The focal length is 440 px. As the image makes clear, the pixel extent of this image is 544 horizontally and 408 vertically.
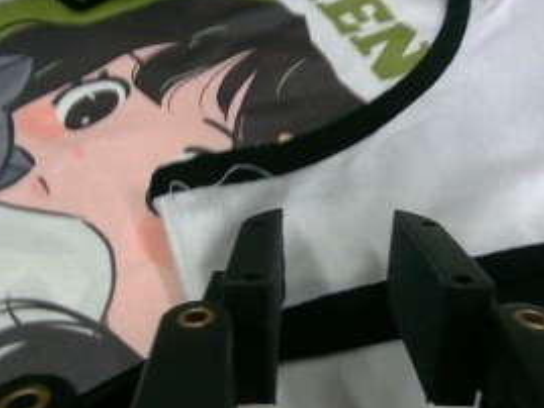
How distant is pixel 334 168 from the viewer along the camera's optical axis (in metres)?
0.13

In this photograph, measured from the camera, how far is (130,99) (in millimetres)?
143

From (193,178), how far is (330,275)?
0.05 m

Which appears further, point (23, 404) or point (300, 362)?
point (300, 362)

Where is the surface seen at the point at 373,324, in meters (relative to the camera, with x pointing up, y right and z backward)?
(-0.030, 0.025, -0.107)

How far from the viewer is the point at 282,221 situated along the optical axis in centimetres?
11.5

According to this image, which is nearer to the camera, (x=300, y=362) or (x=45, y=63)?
(x=300, y=362)

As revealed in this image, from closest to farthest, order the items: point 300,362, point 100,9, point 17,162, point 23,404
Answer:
point 23,404, point 300,362, point 17,162, point 100,9

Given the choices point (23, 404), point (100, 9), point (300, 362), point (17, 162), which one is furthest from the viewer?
point (100, 9)

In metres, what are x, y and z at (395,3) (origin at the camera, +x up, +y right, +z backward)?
(0.077, 0.047, -0.167)

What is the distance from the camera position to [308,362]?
0.343 ft

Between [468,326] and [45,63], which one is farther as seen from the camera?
[45,63]

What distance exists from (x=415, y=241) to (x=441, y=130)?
6.9 cm

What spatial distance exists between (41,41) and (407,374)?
6.18 inches

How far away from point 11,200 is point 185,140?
0.166 feet

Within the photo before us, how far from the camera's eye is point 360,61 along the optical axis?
0.500 ft

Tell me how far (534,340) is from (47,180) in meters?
0.12

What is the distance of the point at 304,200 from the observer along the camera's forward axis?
4.91 inches

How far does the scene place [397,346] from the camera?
0.345ft

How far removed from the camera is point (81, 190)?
0.13m

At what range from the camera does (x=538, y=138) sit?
137 millimetres

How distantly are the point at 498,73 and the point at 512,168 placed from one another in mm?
40

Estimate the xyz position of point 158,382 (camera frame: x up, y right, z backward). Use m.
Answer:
(-0.022, -0.014, -0.054)
